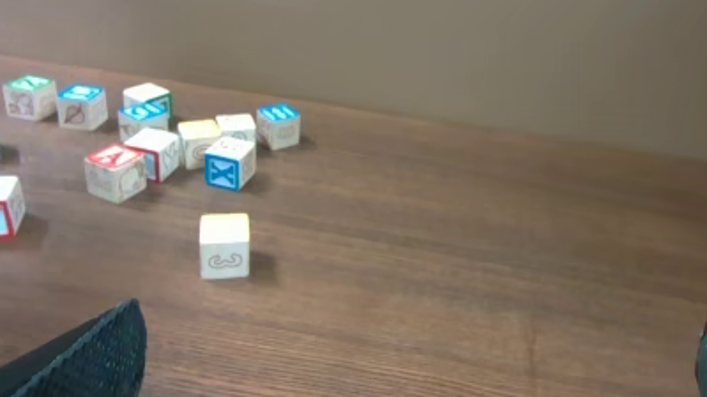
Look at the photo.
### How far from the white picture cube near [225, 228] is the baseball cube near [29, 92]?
About 11.1 in, straight-line.

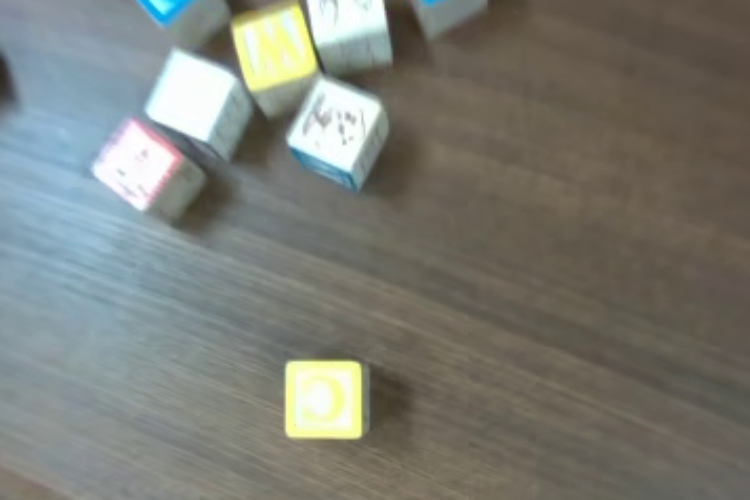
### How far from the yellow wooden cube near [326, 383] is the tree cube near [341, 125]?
About 4.0 in, straight-line.

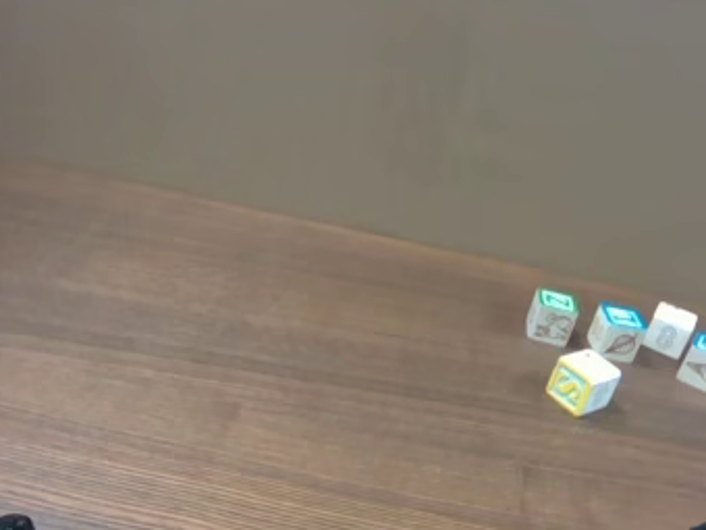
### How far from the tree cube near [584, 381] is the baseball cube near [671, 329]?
About 5.3 in, straight-line.

